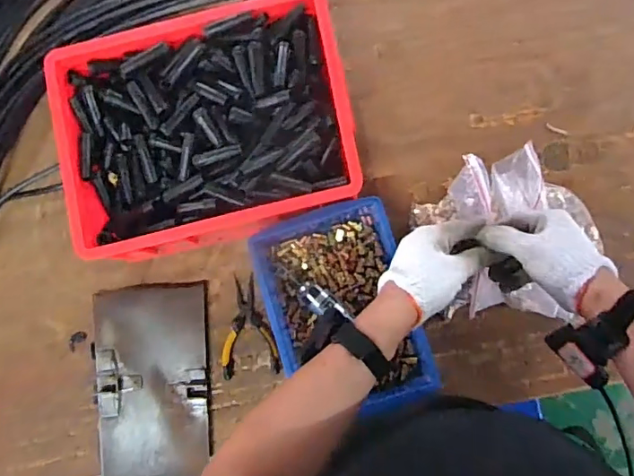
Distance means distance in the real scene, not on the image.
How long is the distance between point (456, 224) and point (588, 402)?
1.132m

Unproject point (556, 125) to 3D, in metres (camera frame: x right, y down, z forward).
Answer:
(0.387, -0.182, 0.848)

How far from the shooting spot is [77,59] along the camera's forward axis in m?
0.759

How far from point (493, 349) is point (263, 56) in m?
0.558

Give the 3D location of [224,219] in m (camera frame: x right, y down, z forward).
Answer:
(-0.128, -0.026, 0.722)

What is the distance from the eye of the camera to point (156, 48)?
0.754 meters

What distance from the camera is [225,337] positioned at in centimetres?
82.5

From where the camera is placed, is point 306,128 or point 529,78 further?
point 529,78

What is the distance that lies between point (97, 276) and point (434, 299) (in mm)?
579

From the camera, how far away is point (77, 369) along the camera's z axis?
85.0 centimetres

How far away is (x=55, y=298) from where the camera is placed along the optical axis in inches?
33.95

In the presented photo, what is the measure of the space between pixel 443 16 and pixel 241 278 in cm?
56.7

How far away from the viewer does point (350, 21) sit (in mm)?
916

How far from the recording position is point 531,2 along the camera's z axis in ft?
2.898

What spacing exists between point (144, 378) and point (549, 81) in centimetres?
80.9

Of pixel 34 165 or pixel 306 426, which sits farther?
pixel 34 165

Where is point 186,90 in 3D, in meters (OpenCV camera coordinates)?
(-0.188, -0.211, 0.756)

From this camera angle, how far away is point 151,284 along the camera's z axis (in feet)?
2.704

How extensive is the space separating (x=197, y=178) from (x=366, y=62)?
0.356 metres

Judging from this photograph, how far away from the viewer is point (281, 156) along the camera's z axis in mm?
720

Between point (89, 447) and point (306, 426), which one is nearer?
point (306, 426)

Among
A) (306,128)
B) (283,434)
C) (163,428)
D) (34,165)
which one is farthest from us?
(34,165)

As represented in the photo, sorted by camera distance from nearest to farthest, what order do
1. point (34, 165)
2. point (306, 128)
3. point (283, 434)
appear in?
1. point (283, 434)
2. point (306, 128)
3. point (34, 165)
